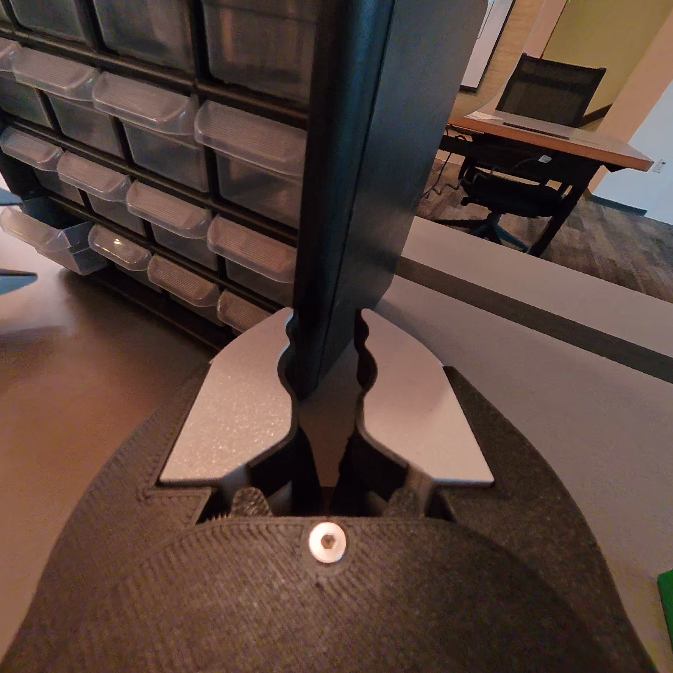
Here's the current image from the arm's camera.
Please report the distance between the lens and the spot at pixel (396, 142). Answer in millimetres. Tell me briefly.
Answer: That's 127 mm.
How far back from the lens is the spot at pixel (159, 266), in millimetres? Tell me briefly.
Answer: That's 193 mm.
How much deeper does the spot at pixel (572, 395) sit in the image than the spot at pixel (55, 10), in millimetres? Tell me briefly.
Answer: 131 mm, approximately.
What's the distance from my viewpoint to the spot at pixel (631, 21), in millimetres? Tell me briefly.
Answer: Depth: 3753 mm.
